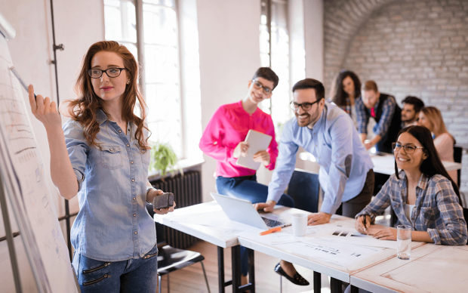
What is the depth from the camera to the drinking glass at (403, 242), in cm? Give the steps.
Edge pixels: (403, 224), (403, 259)
True size across the line of sight ≈ 14.4 cm
Size in the image = 259 - 224 = 35 px
Focal length ≈ 400 px
Depth = focal length · true size / size in the image = 400 · 14.4 / 35 = 164.6 cm
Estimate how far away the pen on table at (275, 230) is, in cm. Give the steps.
Edge pixels: (259, 234), (291, 225)
True size across the line of sight ≈ 17.2 cm
Size in the image = √((291 - 259)² + (234 - 225)²) = 33 px
Depth = focal length · true size / size in the image = 400 · 17.2 / 33 = 208.5 cm
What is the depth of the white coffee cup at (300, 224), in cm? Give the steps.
Edge pixels: (299, 213), (299, 236)
True size across the line of sight ≈ 11.2 cm
Size in the image = 236 - 213 = 23 px
Depth = focal length · true size / size in the image = 400 · 11.2 / 23 = 194.8 cm
